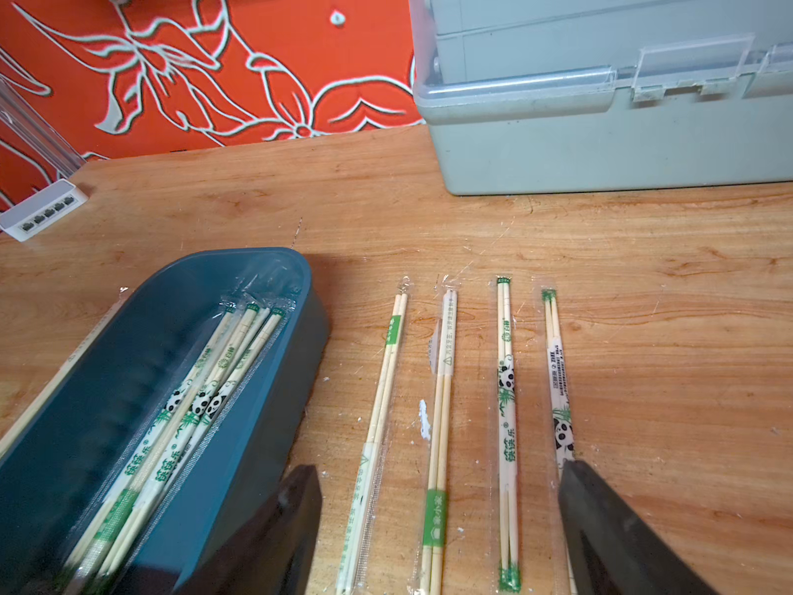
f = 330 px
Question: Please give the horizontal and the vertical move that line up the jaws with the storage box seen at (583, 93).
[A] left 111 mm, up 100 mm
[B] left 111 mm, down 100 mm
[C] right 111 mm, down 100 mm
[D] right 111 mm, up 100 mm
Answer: D

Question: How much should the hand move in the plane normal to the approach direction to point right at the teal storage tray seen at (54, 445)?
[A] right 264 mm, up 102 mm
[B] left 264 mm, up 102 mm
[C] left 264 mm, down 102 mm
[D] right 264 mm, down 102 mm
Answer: C

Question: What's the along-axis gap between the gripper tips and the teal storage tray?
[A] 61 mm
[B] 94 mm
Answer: B

